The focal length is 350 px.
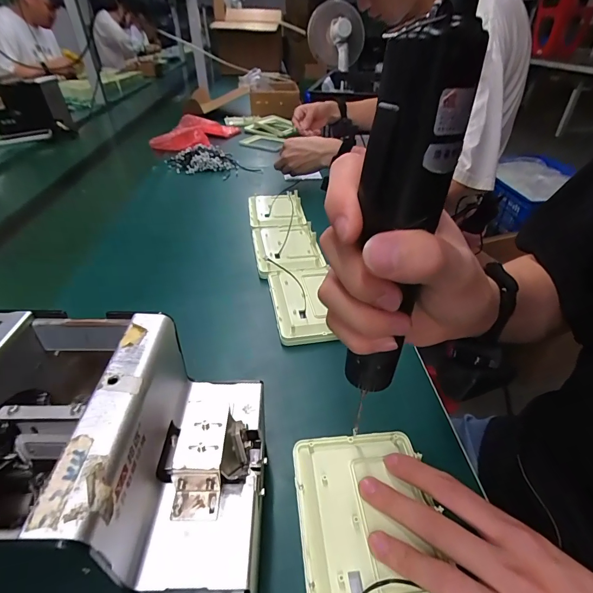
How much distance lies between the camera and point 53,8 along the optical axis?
193.4 cm

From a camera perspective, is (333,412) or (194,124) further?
(194,124)

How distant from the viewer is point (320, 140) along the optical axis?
0.677 metres

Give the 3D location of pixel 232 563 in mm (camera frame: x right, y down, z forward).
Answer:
(-32, 133, 176)

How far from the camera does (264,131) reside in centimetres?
111.2

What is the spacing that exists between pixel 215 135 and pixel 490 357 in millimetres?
1051

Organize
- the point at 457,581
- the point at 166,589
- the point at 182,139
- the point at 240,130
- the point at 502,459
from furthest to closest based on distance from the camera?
the point at 240,130, the point at 182,139, the point at 502,459, the point at 457,581, the point at 166,589

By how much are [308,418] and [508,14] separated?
0.696 metres

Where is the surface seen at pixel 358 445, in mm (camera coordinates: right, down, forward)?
(52, 126, 297)

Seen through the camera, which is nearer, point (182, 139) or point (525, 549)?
point (525, 549)

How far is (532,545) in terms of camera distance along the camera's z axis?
21.4 cm

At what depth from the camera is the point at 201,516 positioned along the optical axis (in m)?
0.190

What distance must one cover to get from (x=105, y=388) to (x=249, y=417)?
98 mm

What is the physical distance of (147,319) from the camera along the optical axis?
213 millimetres

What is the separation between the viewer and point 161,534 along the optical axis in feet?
0.598

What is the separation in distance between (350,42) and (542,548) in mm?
2890

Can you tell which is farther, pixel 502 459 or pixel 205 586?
pixel 502 459

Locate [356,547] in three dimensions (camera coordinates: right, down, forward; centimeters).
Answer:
(3.9, 16.5, 23.2)

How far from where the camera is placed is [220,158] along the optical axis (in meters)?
0.861

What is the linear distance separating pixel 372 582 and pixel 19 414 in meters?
0.222

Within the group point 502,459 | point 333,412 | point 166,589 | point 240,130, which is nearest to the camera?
point 166,589

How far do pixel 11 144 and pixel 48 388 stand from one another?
1.112m

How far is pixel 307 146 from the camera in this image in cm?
68.4
